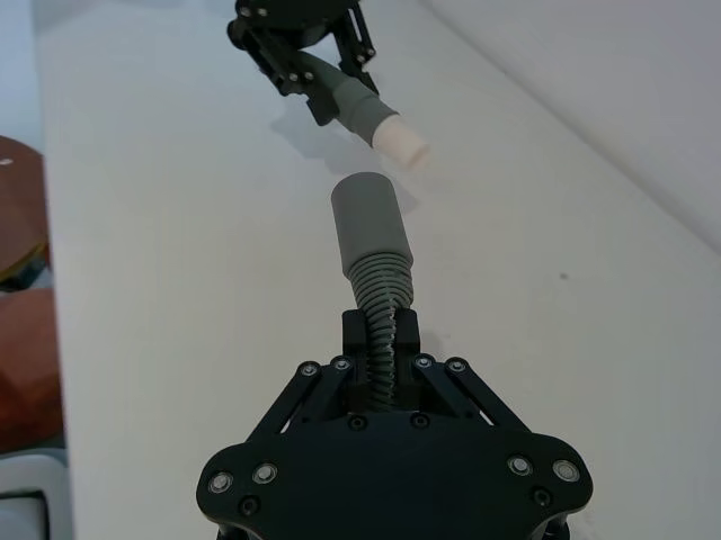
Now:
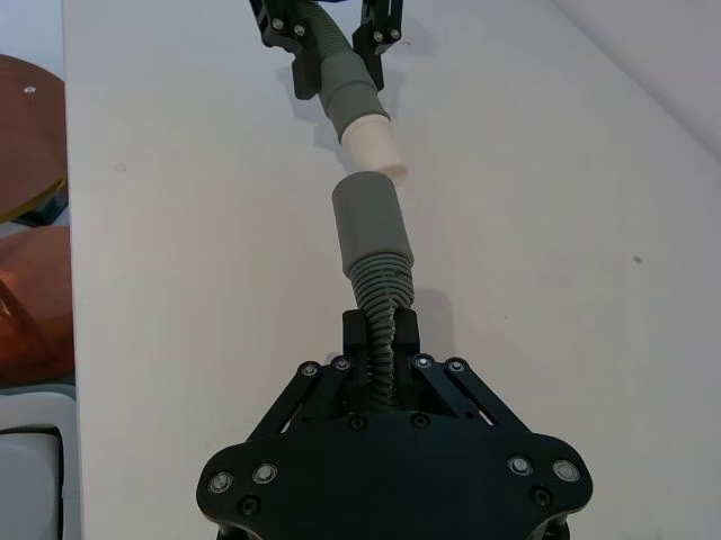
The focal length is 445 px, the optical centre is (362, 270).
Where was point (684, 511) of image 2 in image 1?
[601, 489]
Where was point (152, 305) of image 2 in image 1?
[132, 353]
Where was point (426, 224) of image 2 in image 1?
hidden
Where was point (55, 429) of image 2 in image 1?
[40, 492]
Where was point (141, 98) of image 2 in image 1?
[114, 171]
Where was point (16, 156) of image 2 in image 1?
out of view
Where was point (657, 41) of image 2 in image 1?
[568, 85]
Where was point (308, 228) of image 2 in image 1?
[267, 275]
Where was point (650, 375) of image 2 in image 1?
[574, 376]
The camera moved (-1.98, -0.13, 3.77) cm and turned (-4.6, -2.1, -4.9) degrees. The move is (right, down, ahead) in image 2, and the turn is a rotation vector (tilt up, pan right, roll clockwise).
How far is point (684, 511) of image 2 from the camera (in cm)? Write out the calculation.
Same point in image 1: (601, 489)
Lens distortion: small
Without the rotation = (601, 489) rotated by (4.6, 2.1, 4.9) degrees = (595, 470)
Disparity in x = 595 - 684 = -89 px
Pixels from centre = 595 - 362 = 233 px
Depth = (focal length * move right - pixels from centre * move ahead) / disparity = (445 * (-1.98) - 233 * 3.77) / (-89) = (-881.1 - 878.41) / (-89) = -1759.51 / (-89) = 19.8 cm
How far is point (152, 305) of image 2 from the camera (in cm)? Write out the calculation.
Same point in image 1: (132, 353)
Lens distortion: small
Without the rotation = (132, 353) rotated by (4.6, 2.1, 4.9) degrees = (150, 297)
Disparity in y = 297 - 305 = -8 px, too small to triangulate
Estimated depth: about 21.4 cm
